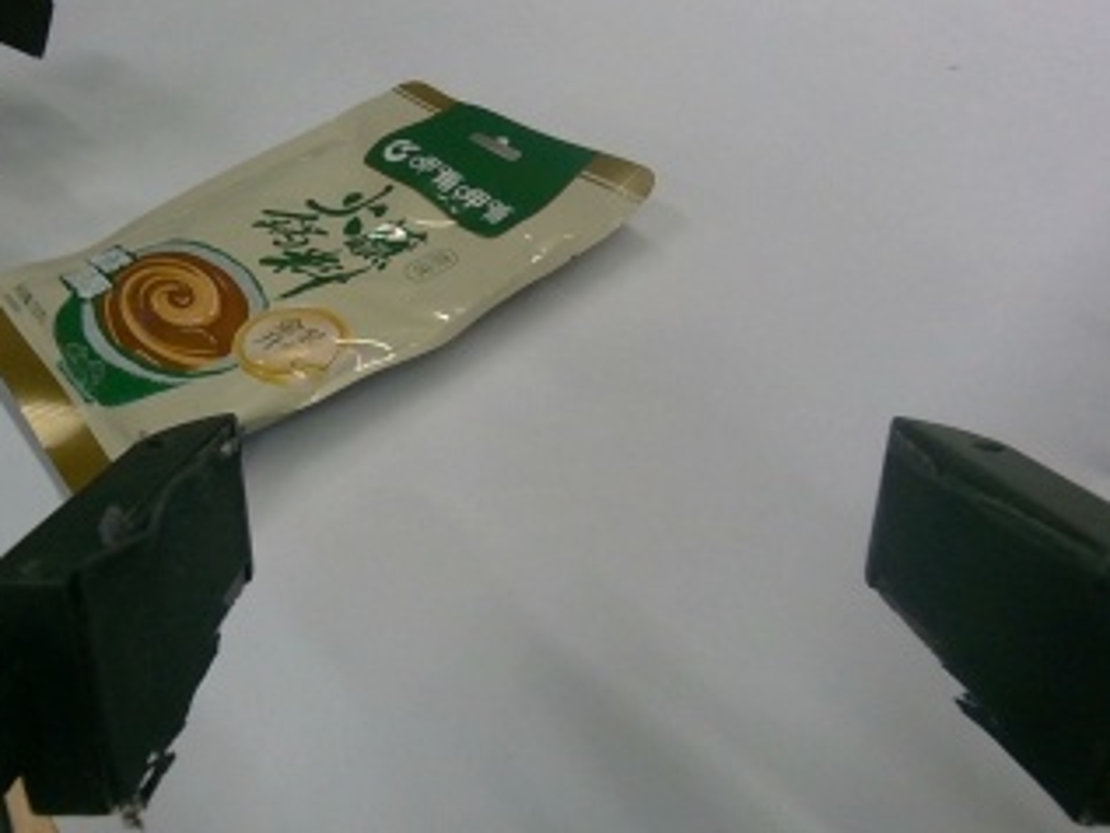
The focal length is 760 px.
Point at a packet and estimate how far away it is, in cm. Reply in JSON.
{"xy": [320, 264], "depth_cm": 22.7}
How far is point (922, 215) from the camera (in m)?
0.246
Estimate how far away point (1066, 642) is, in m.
0.065
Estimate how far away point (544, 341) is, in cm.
22.0
